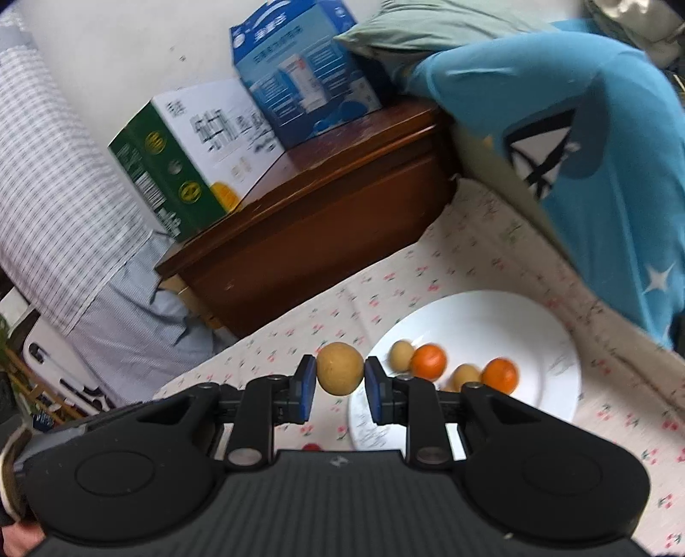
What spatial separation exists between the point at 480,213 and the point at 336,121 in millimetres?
352

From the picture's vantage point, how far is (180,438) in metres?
0.06

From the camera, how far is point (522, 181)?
222 millimetres

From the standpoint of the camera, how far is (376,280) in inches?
16.40

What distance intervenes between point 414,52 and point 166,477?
49.9 centimetres

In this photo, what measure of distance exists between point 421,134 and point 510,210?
147 mm

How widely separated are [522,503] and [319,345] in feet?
1.15

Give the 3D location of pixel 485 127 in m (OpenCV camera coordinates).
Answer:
(0.130, -0.142, 0.235)

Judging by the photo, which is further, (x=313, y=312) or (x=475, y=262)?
(x=313, y=312)

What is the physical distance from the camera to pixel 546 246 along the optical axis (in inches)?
8.54

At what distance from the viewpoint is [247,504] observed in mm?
43

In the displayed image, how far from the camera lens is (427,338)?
307 mm

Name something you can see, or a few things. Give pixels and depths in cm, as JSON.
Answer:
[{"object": "plate", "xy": [514, 317], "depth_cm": 26.2}, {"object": "tan round fruit", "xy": [340, 373], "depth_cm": 14.2}]

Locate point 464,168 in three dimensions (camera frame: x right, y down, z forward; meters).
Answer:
(0.165, -0.157, 0.375)

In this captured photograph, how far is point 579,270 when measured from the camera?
176mm

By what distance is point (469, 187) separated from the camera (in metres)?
0.35

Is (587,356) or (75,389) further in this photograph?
(75,389)

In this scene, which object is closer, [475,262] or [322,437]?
[322,437]
